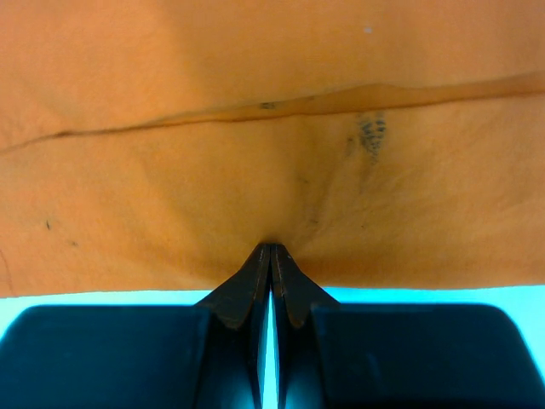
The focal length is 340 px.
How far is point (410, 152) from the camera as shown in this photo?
0.12 metres

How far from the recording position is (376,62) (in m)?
0.12

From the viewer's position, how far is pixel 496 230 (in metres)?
0.12

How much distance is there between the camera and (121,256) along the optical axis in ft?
0.47

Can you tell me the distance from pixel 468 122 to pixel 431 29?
0.04 m

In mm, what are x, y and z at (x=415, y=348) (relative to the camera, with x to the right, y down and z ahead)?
(13, 13, 31)

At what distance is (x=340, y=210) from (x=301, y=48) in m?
0.06

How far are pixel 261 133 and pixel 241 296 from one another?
0.216 ft

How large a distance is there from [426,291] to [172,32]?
0.463ft

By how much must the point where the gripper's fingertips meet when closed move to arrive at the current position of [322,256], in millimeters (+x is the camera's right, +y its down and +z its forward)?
(21, 0, -18)

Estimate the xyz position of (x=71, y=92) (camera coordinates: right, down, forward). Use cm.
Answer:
(-8.0, -4.5, 13.4)

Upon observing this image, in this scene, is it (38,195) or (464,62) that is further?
(38,195)

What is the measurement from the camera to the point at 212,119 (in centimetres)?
13.0

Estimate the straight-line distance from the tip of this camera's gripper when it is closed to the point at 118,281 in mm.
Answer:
69

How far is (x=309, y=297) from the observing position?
8.4 centimetres

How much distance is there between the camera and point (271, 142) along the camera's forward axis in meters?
0.13

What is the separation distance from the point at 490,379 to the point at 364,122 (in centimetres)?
10.4

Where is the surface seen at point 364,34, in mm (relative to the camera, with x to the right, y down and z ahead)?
(33, -58, 115)

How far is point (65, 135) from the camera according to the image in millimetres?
138

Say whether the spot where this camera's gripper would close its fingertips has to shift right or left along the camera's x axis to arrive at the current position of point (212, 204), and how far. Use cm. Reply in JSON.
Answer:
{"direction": "left", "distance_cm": 2.2}

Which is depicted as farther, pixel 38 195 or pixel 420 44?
pixel 38 195

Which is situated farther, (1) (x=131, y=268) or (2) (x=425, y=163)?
(1) (x=131, y=268)

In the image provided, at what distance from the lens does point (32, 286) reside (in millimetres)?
157

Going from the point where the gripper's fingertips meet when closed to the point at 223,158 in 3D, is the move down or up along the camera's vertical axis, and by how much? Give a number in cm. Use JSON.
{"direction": "up", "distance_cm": 3.8}

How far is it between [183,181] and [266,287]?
0.183ft
